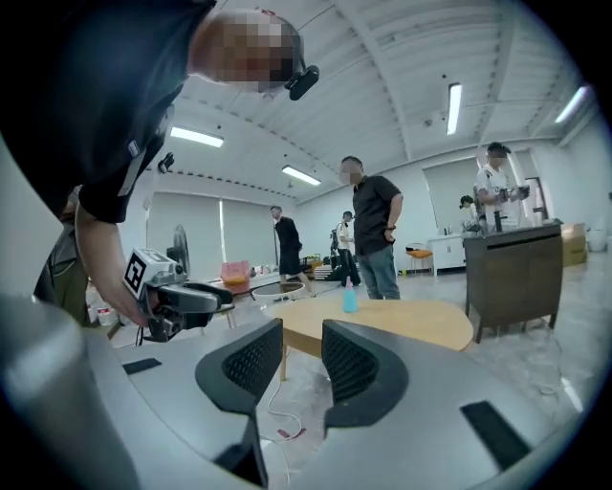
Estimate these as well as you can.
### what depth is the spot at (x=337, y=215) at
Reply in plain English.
The spot at (x=337, y=215) appears at a camera distance of 4.12 meters.

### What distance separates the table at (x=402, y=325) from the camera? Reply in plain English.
The distance from the camera to the table at (x=402, y=325) is 0.45 meters.

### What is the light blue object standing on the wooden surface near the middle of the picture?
It looks like a small light blue bottle.

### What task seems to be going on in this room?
A person seems to be using hand-held grippers, perhaps to record demonstrations, while others stand around the room.

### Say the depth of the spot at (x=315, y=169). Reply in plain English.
The spot at (x=315, y=169) is at a depth of 3.22 meters.

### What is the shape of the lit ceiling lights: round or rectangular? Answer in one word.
Rectangular

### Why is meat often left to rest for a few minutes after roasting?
Resting lets the juices settle so that the meat stays moist when it is cut.

